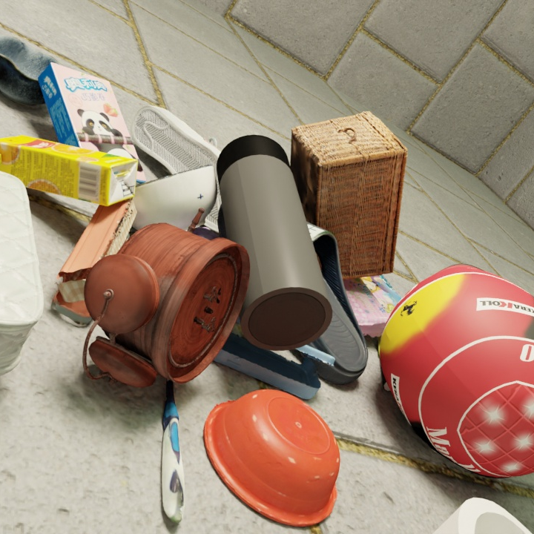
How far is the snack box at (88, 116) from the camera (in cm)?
80.7
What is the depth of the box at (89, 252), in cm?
63.6
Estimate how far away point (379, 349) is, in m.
0.86
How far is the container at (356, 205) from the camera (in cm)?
86.8
